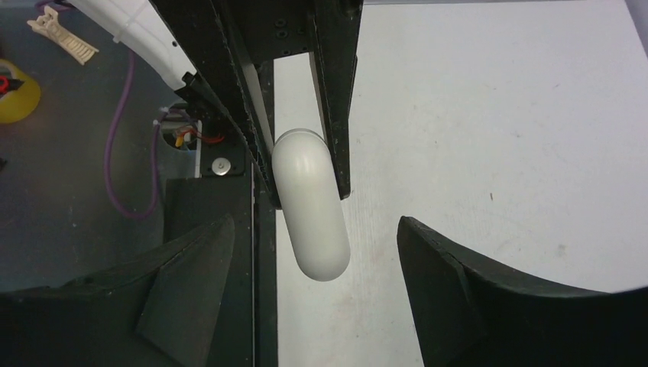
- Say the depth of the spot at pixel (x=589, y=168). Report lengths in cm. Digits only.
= 55.2
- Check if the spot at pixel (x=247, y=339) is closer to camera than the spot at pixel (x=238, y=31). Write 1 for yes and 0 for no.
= 0
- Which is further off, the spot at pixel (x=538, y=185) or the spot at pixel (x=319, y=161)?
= spot at pixel (x=538, y=185)
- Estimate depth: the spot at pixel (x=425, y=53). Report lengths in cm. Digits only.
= 61.1
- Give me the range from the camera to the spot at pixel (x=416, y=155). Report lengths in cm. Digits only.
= 55.0
